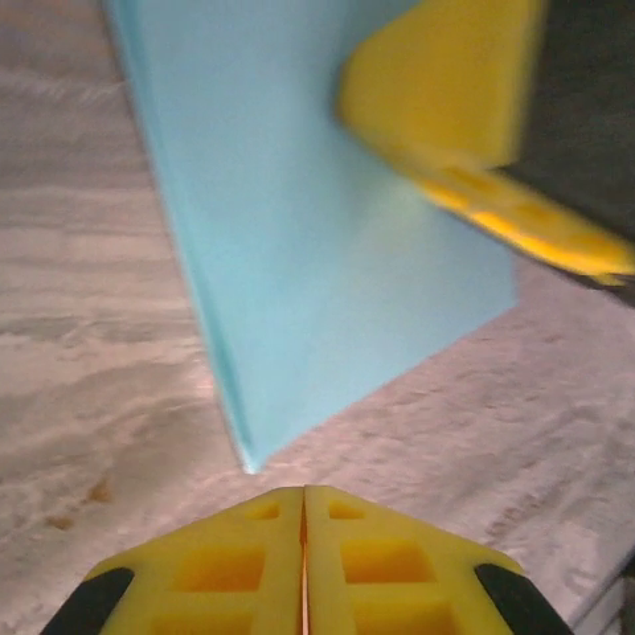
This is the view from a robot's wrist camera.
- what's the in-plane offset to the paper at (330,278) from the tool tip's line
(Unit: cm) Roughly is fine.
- right 1 centimetre, up 3 centimetres
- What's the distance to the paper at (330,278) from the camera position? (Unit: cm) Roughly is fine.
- 11 centimetres
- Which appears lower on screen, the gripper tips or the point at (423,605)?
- the point at (423,605)
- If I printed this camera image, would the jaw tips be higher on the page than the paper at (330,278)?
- no
